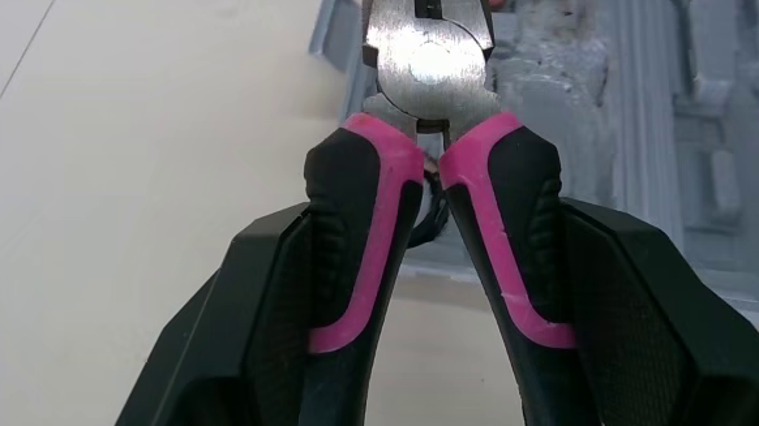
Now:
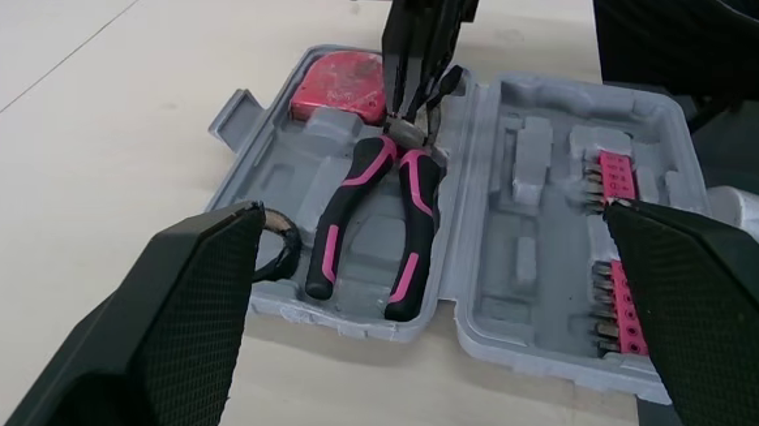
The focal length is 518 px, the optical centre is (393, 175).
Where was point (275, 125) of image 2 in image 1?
hidden
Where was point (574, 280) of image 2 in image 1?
out of view
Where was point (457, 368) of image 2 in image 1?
hidden
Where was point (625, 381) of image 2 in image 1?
out of view
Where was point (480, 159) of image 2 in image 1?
[650, 50]
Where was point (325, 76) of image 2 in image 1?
out of view
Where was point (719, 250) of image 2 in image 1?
on the gripper
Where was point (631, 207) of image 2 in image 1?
on the gripper
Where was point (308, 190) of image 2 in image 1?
hidden
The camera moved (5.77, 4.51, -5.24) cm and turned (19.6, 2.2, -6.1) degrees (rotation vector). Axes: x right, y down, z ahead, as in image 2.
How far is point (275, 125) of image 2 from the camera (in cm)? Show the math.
Match in image 1: hidden, so can't triangulate
Depth by eye: about 31.6 cm
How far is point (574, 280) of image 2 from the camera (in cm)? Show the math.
Match in image 1: out of view, so can't triangulate
Depth by eye: about 24.3 cm
